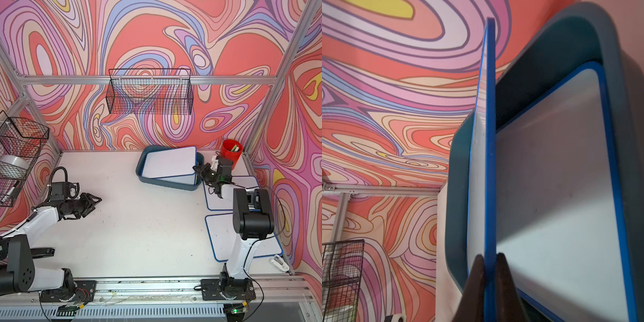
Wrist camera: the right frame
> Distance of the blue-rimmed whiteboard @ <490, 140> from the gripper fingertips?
6.2 centimetres.
